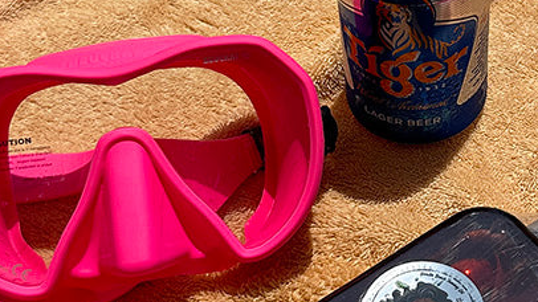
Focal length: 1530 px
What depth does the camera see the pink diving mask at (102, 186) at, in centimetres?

Roughly 64.8 centimetres from the viewpoint.

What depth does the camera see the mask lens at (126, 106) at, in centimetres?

Roughly 75.3 centimetres from the viewpoint.

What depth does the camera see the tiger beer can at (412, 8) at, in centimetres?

Roughly 64.5 centimetres from the viewpoint.

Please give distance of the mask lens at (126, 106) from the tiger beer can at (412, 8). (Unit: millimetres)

Best guess: 183 millimetres.

